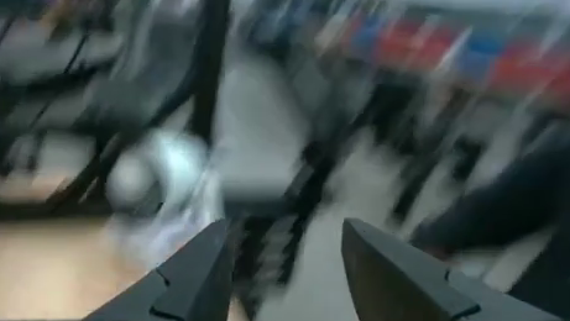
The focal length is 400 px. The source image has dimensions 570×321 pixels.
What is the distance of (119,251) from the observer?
0.598m

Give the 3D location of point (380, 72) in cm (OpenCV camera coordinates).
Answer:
(67.6, -63.6, 295.5)

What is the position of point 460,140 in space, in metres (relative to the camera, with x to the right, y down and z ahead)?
(1.125, -0.131, 2.692)

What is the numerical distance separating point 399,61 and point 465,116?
593 mm

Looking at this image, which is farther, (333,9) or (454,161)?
(333,9)

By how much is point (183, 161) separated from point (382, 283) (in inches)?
19.37

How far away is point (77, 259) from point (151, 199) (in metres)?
0.153

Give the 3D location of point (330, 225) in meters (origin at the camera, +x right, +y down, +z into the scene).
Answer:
(0.252, 0.368, 2.298)

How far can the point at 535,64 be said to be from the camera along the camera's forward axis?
2.587m

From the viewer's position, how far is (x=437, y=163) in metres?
2.708

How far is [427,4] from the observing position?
2891mm

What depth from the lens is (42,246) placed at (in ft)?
1.847

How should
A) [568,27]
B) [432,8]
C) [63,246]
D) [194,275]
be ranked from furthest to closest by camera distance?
[432,8] > [568,27] > [63,246] > [194,275]

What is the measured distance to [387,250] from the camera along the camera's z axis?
0.279 feet

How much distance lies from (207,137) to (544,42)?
268.8 cm

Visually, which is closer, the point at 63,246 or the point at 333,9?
the point at 63,246

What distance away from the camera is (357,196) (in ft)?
8.338

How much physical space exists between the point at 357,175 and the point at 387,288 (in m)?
2.685

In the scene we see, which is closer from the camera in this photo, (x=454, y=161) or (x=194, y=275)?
(x=194, y=275)

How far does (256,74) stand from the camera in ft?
10.451

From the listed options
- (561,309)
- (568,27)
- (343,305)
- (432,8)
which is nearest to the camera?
(561,309)

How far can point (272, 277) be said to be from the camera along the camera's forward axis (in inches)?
31.18

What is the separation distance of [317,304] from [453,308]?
1.649 meters
